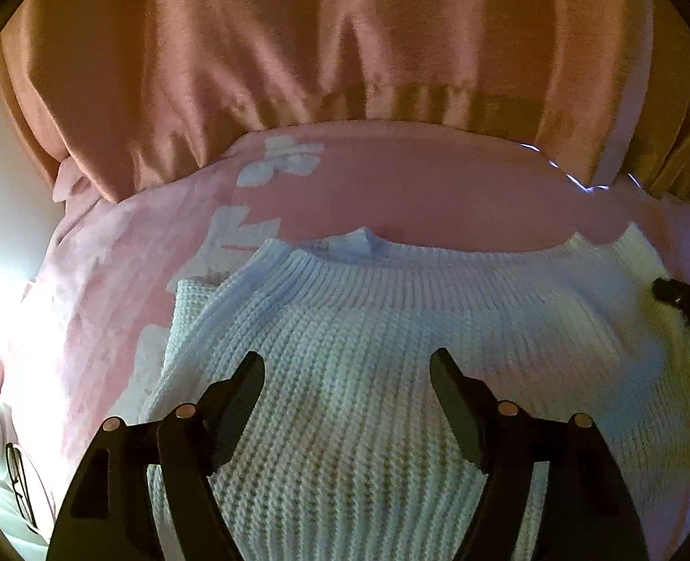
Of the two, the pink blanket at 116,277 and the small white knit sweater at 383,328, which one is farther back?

pink blanket

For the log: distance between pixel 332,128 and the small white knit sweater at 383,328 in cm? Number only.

26.5

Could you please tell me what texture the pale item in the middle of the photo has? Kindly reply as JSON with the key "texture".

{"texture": "ribbed knit"}

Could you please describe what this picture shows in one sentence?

Two dark gripper jaws are over a pale knitted garment lying on a pink cloth with white patches, with orange-brown fabric draped along the top.

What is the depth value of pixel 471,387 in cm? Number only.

8.4

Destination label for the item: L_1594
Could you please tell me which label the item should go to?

The item should go to L_1594.

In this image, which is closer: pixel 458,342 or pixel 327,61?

pixel 458,342

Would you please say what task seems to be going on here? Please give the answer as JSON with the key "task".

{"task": "handling or folding a knitted garment"}

